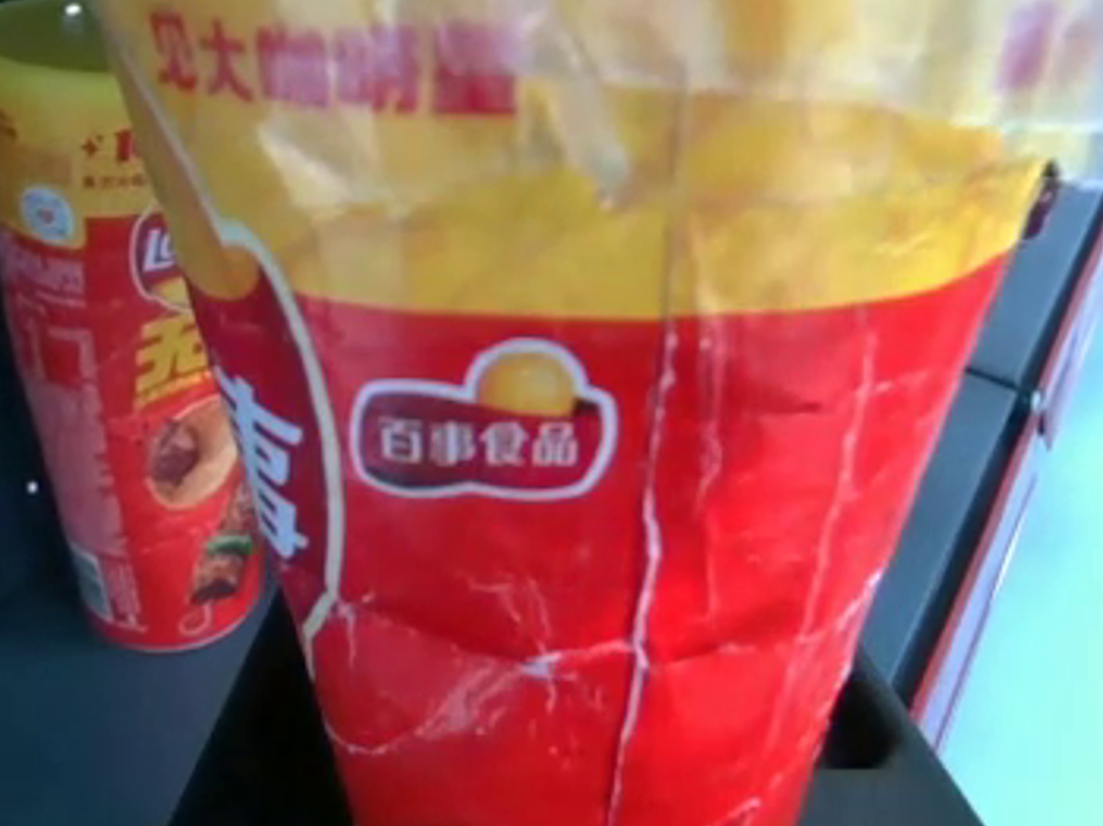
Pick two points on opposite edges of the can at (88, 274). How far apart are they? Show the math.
True size: about 20.5 cm
Edge pixels: (11, 5), (194, 644)
Size in pixels = sqrt((194 - 11)^2 + (644 - 5)^2) = 665 px
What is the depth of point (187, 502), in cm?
32.7
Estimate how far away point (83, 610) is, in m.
0.37
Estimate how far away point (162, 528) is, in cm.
32.8
